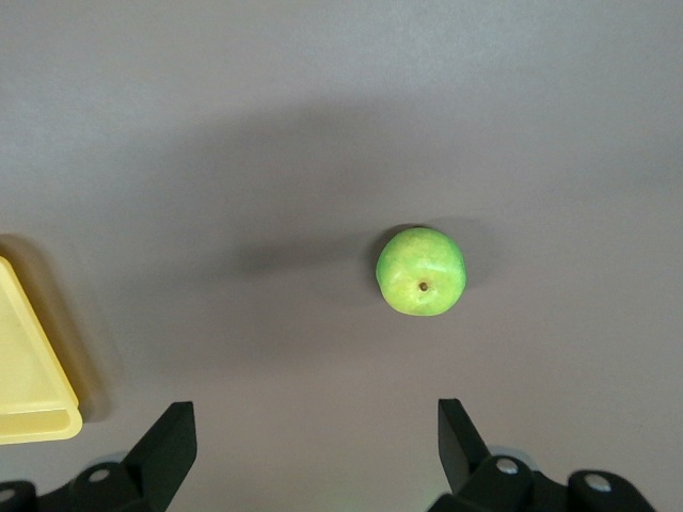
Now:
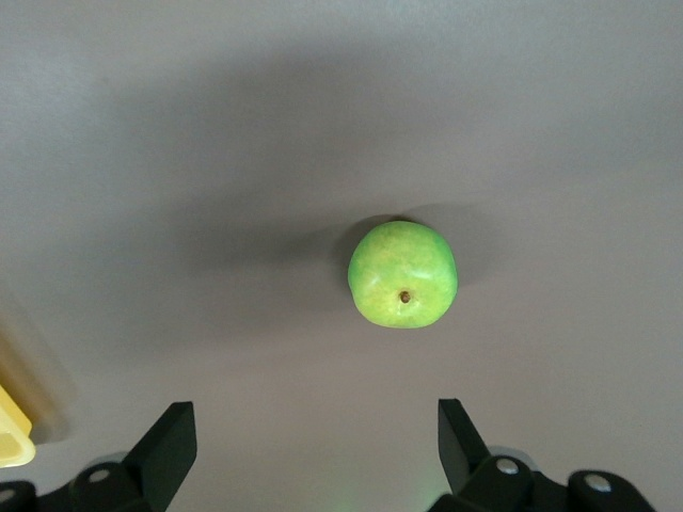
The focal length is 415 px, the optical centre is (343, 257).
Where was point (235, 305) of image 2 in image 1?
[275, 297]
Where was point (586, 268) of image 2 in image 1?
[572, 277]
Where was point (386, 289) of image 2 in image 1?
[410, 278]
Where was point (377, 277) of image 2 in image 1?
[402, 268]
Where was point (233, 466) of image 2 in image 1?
[253, 455]
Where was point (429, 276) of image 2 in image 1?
[444, 269]
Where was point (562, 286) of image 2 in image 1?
[553, 292]
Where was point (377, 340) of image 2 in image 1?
[394, 335]
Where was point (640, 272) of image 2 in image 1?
[617, 283]
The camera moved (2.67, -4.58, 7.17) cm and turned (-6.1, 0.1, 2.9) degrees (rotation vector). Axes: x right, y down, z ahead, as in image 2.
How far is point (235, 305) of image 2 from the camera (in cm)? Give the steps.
In image 1: (275, 297)
Lens distortion: small
Corrected for the turn = (275, 297) rotated by (6.1, -0.1, -2.9) degrees = (276, 256)
Shift in y = 256 - 305 = -49 px
Pixels from centre = 256 - 257 = -1 px
Depth = (focal length * move down - pixels from centre * move ahead) / shift = (415 * (-4.58) - (-1) * 7.17) / (-49) = (-1900.7 - (-7.17)) / (-49) = -1893.53 / (-49) = 38.6 cm
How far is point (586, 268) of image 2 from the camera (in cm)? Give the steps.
In image 1: (572, 277)
Lens distortion: small
Corrected for the turn = (572, 277) rotated by (6.1, -0.1, -2.9) degrees = (571, 221)
Shift in y = 221 - 268 = -47 px
Pixels from centre = 221 - 257 = -36 px
Depth = (focal length * move down - pixels from centre * move ahead) / shift = (415 * (-4.58) - (-36) * 7.17) / (-47) = (-1900.7 - (-258.12)) / (-47) = -1642.58 / (-47) = 34.9 cm
